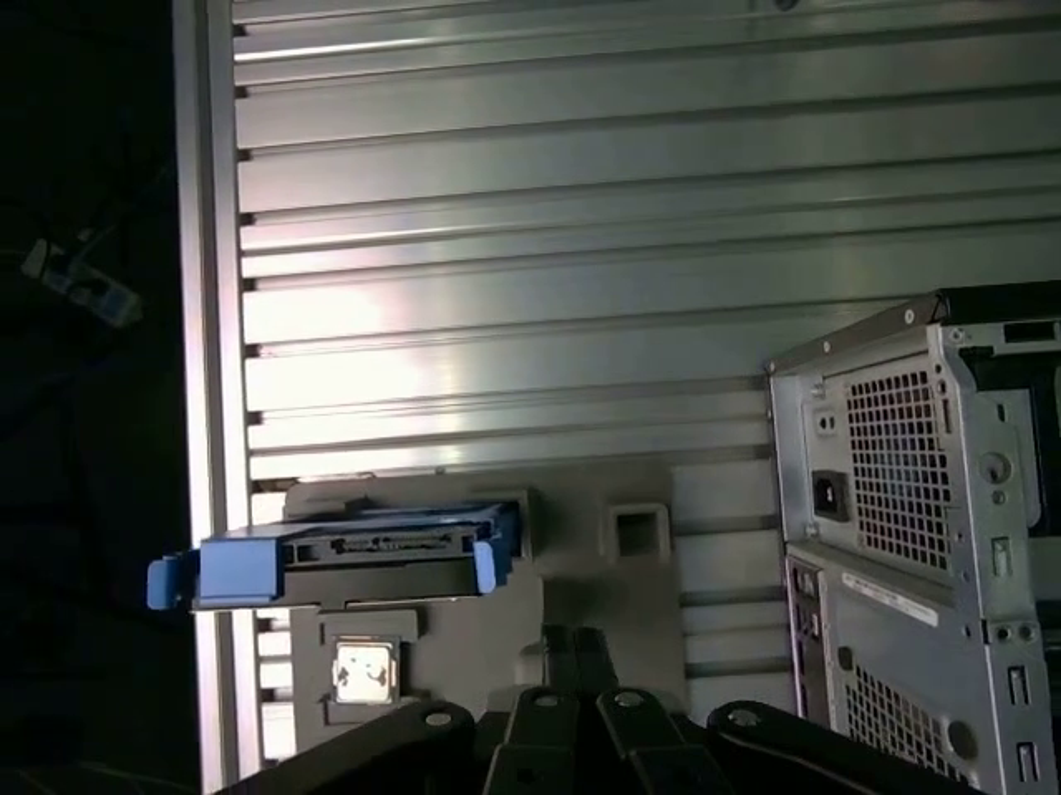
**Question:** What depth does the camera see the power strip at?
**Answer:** About 4.0 feet.

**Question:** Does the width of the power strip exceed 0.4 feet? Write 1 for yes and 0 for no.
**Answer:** 0

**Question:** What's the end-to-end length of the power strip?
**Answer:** Best guess, 0.8 feet.

